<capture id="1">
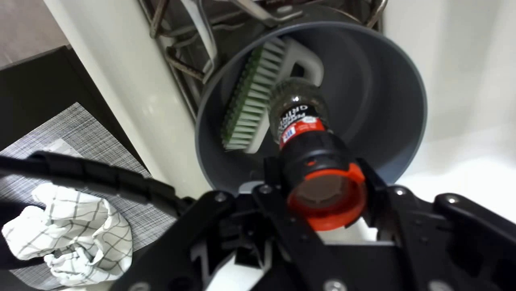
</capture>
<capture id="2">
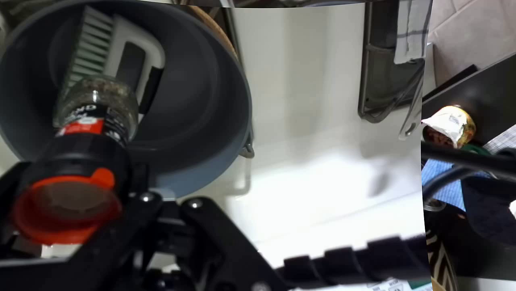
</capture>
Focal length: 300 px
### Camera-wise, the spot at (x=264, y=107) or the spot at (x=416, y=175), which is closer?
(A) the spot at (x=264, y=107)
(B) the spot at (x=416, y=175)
A

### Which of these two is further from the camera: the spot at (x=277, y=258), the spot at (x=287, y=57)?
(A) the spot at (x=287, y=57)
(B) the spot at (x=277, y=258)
B

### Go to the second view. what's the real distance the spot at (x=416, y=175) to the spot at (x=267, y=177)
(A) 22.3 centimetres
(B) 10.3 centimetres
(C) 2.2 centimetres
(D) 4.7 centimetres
A

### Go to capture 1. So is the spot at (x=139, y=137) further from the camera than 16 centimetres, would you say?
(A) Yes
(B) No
A

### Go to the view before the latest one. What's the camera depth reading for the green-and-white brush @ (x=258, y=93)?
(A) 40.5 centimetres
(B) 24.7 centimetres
B

